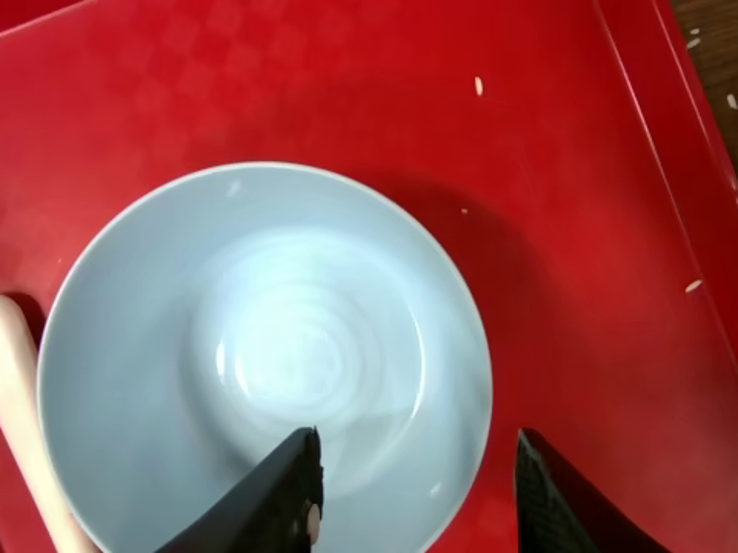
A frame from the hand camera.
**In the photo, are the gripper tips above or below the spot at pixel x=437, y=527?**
Above.

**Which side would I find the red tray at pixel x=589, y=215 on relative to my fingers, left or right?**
Right.

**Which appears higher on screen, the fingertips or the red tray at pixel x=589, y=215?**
The red tray at pixel x=589, y=215.

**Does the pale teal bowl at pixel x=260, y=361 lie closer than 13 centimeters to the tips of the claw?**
Yes.

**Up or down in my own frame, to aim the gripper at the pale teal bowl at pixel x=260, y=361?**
Down.

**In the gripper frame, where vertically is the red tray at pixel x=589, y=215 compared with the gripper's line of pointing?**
Up 1.4 centimeters.

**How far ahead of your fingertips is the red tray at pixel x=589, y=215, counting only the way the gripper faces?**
9.8 centimeters.

